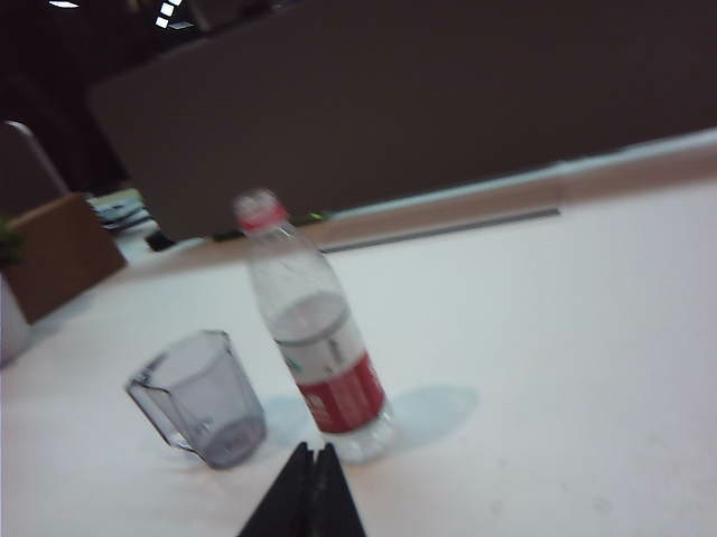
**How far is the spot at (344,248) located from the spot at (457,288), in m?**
Approx. 0.265 metres

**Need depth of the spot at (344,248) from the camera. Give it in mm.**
Approx. 822 millimetres

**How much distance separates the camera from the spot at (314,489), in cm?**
Approx. 8.3 centimetres

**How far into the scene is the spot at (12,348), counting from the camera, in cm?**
Approx. 89.3 centimetres

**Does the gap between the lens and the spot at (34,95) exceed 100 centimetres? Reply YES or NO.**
YES

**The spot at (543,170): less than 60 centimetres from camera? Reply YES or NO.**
NO

